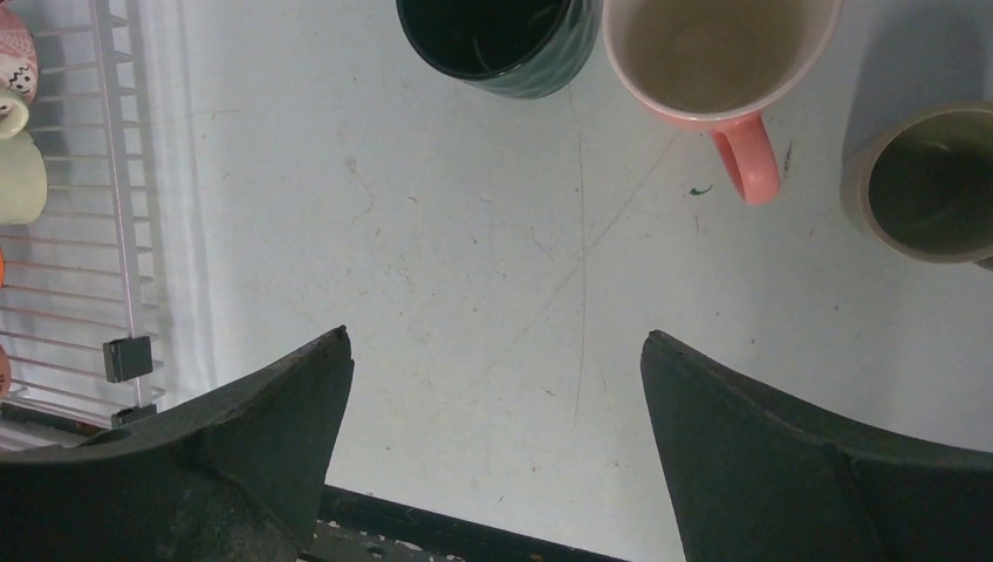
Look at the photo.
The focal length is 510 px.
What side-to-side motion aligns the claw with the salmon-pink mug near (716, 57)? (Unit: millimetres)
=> Right by 120 mm
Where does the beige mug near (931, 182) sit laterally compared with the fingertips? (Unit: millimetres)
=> Right by 216 mm
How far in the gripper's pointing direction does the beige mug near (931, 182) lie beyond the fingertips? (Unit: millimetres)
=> 113 mm
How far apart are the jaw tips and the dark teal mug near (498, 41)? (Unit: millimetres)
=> 235 mm
